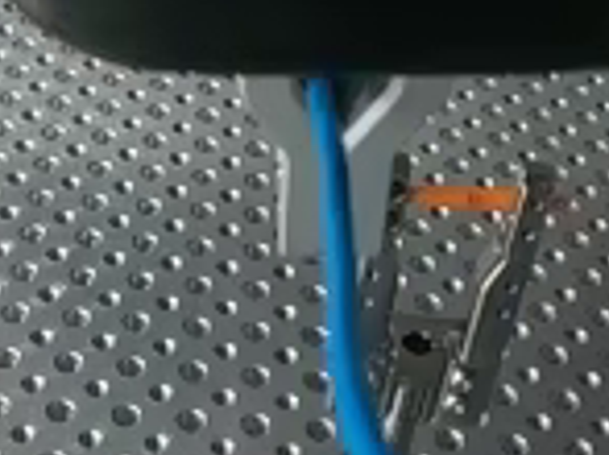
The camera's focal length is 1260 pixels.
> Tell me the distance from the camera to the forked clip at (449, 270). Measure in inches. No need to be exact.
about 18 inches
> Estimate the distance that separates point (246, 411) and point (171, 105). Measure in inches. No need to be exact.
about 6 inches
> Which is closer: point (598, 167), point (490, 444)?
point (490, 444)
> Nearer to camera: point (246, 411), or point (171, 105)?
point (246, 411)
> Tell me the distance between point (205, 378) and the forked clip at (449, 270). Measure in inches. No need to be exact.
about 4 inches
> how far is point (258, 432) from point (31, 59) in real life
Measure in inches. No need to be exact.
about 8 inches
